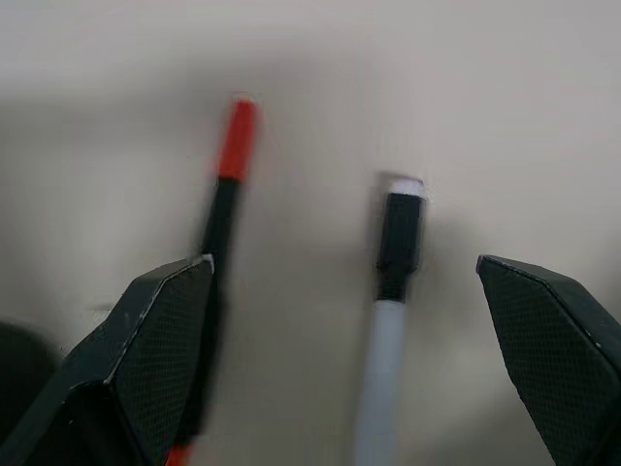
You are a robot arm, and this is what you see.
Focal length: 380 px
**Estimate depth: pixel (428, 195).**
13 centimeters

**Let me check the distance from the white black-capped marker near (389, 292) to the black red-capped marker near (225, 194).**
6 centimeters

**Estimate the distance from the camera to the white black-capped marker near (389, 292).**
12 centimeters

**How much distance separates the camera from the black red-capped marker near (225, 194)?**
13 centimeters

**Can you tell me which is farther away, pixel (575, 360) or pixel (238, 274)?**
Pixel (238, 274)

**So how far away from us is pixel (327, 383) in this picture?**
11 centimeters

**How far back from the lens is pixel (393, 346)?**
11 centimeters

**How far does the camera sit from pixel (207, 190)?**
14 centimeters

